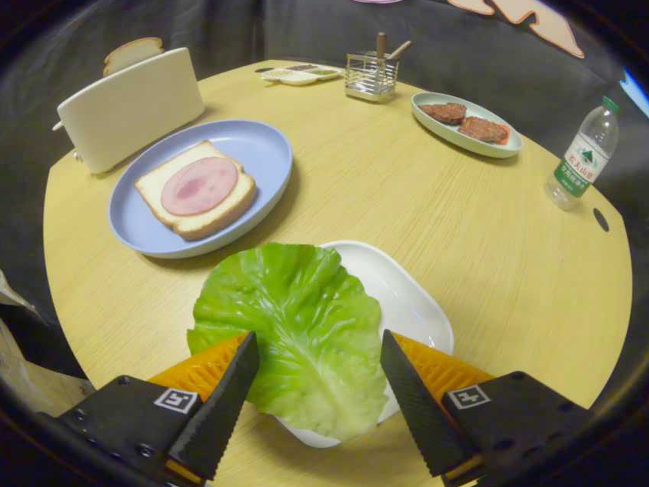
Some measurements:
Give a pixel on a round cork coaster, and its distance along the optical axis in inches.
Not in this picture
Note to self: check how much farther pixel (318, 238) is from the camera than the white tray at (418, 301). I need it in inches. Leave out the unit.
1.9
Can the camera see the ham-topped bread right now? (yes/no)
Yes
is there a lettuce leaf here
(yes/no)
Yes
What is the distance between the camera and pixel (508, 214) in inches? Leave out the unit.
9.3
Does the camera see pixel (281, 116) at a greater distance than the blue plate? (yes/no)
Yes
